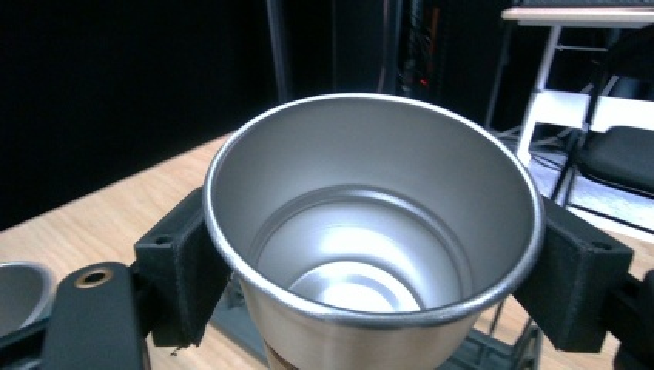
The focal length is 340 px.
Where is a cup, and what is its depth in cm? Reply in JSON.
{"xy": [370, 232], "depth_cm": 12.8}
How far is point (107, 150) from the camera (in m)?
1.02
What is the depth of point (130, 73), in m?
1.00
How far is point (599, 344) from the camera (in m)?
0.07
